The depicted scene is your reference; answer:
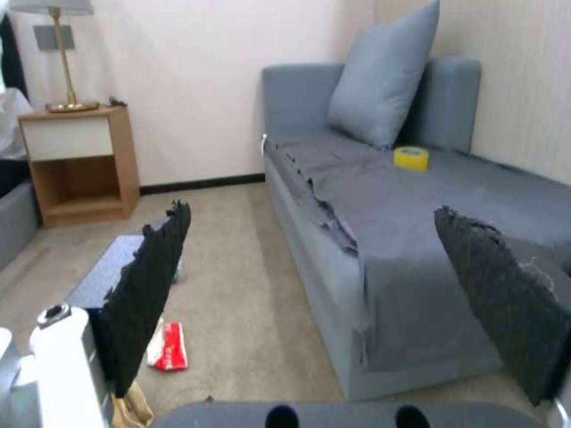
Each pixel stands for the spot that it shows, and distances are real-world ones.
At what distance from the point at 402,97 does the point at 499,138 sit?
377mm

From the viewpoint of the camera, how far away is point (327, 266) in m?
0.65

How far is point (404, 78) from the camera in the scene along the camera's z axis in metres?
1.21

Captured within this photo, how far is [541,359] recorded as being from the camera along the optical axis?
0.235 ft

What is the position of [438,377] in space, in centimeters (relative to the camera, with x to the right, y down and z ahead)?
(36.6, 29.5, 68.9)

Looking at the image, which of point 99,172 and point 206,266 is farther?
point 99,172

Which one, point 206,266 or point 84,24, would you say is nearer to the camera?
point 206,266

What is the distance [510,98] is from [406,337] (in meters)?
0.90

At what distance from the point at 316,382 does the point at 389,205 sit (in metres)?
0.39

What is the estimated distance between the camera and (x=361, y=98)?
4.475ft

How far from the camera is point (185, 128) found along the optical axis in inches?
72.39

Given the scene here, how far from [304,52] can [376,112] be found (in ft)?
2.65

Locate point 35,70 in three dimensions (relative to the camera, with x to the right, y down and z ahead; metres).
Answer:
(-1.393, -0.601, 1.595)

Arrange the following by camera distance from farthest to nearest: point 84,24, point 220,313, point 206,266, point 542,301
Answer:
point 84,24, point 206,266, point 220,313, point 542,301

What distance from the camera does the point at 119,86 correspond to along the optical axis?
5.595 feet

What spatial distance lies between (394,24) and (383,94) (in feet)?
0.88

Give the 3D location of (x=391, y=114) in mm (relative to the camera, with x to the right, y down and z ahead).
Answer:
(450, -320, 1225)

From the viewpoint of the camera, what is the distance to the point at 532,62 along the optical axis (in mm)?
959

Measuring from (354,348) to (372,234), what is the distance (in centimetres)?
19.2

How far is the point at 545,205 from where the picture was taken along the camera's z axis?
735 millimetres

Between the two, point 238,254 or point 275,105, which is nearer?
point 238,254

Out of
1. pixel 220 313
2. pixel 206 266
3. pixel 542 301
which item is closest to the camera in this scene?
pixel 542 301

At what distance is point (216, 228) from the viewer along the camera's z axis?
1466 millimetres
